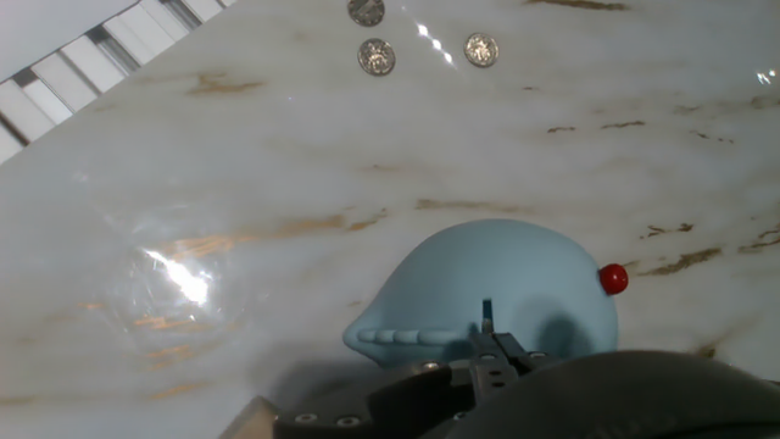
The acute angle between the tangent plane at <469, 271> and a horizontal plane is 51°.
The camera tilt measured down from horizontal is 71°.
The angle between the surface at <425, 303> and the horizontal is 71°.
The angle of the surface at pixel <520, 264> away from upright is 56°.
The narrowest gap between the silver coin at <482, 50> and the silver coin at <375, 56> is 0.05 meters.
